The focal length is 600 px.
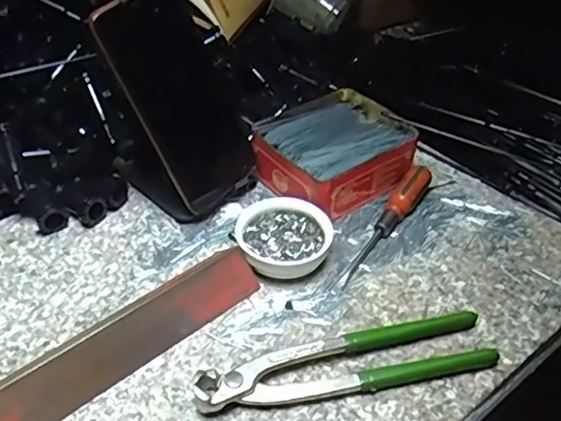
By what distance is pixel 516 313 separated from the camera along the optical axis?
1.434 ft

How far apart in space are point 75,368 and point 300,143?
0.264 meters

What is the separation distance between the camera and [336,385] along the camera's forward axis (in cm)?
38.3

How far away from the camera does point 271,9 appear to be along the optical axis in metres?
0.766

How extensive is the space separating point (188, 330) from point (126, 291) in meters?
0.062

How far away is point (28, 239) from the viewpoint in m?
0.479

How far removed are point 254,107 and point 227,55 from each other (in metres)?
0.059

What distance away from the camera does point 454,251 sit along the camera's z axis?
483 mm

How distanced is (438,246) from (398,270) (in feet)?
0.154

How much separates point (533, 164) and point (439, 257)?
0.137 meters

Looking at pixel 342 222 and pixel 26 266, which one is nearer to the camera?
pixel 26 266

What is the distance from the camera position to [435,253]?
18.96 inches

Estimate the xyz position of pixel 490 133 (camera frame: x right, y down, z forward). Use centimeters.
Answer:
(19.3, -7.0, 55.3)

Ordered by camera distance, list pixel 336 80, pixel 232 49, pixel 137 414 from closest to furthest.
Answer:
1. pixel 137 414
2. pixel 232 49
3. pixel 336 80

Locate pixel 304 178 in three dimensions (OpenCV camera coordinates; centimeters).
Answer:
(1.9, -2.6, 48.1)

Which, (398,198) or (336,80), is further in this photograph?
(336,80)

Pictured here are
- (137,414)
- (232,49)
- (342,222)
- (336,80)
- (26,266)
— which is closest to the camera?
(137,414)

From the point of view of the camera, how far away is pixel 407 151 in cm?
52.2

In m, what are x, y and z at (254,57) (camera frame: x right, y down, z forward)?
(-0.027, -0.160, 0.633)

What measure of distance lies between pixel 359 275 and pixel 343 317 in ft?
0.144

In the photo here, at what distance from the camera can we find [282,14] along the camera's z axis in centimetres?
76.3

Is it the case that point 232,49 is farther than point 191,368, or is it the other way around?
point 232,49

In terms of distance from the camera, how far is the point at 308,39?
73.8cm
